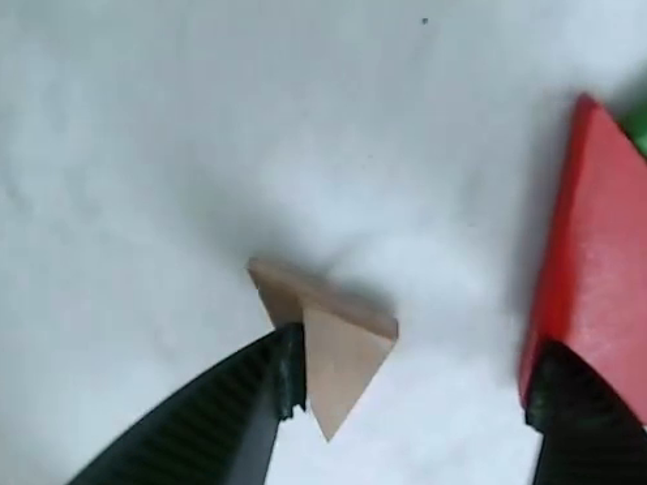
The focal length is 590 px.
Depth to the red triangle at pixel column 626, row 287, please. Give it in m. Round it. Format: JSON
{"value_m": 0.11}
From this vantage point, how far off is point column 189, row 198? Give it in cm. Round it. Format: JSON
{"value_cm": 12}
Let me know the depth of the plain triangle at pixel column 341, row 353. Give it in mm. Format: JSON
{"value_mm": 125}
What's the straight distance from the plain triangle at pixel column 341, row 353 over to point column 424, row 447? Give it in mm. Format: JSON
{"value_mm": 40}
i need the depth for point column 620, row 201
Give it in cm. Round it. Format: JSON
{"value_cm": 10}
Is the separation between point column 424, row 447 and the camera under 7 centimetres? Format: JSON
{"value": false}
